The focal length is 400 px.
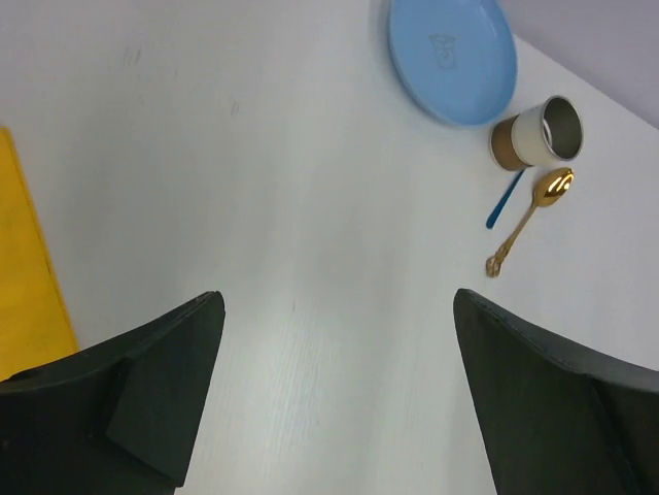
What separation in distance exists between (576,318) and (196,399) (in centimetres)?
60.9

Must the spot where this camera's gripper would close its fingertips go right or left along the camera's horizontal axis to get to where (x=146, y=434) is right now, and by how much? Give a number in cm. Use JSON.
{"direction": "left", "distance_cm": 4.4}

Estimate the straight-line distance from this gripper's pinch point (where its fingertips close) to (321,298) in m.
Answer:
0.255

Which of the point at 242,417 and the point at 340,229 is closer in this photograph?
the point at 242,417

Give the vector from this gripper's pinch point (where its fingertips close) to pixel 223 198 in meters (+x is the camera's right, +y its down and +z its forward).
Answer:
(-0.102, -0.064, 0.216)

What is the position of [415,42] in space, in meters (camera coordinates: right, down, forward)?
(0.095, -0.241, 0.469)

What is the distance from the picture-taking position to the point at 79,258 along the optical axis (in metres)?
0.313

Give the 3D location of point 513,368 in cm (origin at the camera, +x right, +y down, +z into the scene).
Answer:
(4.4, 2.9, 9.8)

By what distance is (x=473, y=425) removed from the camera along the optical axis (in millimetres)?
482

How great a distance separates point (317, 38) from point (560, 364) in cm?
42.1

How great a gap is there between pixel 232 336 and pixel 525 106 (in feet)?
1.629

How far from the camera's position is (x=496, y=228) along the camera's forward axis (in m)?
0.518

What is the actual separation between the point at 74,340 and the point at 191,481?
0.499ft

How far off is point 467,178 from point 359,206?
163 mm

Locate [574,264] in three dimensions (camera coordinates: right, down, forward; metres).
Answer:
(0.352, 0.024, 0.586)

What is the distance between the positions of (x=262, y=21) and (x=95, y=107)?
0.178 metres

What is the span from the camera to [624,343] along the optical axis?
633 mm

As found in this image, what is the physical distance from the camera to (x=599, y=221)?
0.623m

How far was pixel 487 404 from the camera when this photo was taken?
0.115m

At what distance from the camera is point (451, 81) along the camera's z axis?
0.492 meters

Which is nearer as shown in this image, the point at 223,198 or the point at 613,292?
the point at 223,198

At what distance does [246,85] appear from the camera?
381 mm

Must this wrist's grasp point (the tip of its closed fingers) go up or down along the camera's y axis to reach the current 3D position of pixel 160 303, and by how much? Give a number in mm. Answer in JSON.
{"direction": "down", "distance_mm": 27}

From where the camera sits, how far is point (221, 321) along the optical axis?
149 mm

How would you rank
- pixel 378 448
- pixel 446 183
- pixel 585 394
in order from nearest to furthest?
pixel 585 394 < pixel 378 448 < pixel 446 183

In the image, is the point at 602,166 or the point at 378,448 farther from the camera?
the point at 602,166

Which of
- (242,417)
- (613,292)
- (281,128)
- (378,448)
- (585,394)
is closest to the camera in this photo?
(585,394)
